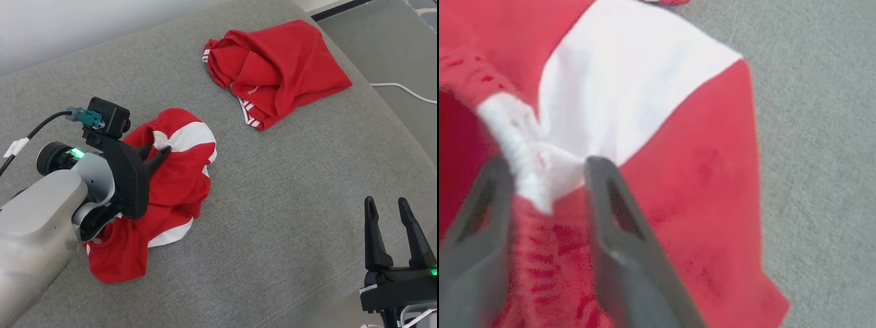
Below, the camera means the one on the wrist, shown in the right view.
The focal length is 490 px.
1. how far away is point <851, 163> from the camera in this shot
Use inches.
Estimated at 11.3 in.
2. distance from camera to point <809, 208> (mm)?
About 263 mm from the camera.
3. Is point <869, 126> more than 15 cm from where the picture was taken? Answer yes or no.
yes
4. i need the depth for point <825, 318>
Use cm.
24.8 cm.
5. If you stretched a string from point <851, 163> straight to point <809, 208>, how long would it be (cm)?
That's roughly 4.3 cm.
